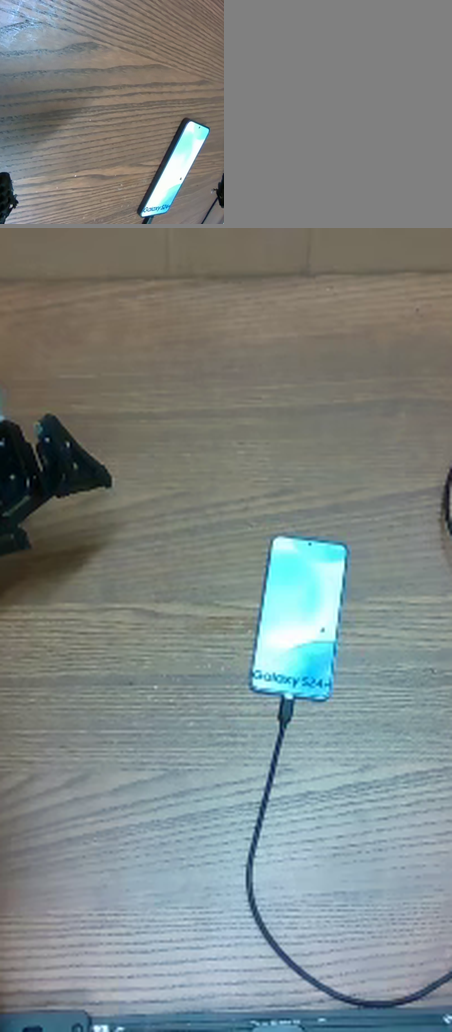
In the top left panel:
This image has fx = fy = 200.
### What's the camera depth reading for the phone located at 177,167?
~295 millimeters

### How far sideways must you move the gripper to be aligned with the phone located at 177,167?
right 95 millimeters

